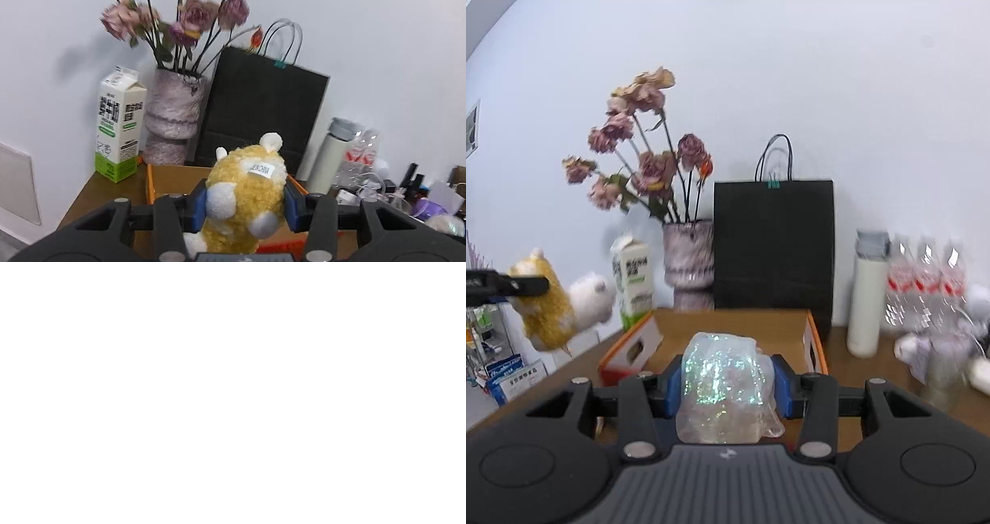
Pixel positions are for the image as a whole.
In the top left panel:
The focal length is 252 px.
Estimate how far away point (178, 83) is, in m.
0.517
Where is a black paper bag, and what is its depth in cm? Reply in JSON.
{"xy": [263, 113], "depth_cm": 58.4}
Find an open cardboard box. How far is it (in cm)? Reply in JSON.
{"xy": [168, 180], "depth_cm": 50.3}
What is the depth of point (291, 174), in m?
0.632
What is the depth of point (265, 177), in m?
0.130
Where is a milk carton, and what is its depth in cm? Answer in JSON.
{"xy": [120, 129], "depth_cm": 43.7}
